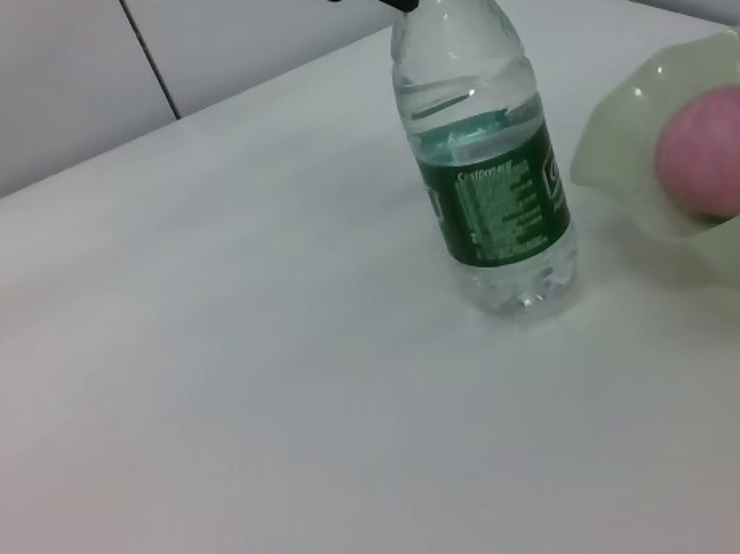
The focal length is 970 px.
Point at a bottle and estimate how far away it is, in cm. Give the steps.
Pixel: (468, 101)
Endpoints: (407, 134), (538, 96)
Size in pixels = sqrt((538 - 407)**2 + (134 - 96)**2) = 136 px
True size ~ 5.7 cm
Depth = focal length * true size / size in pixels = 970 * 5.7 / 136 = 40.7 cm
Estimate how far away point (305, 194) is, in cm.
62.9
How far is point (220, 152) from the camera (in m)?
0.734
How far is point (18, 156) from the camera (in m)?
0.800
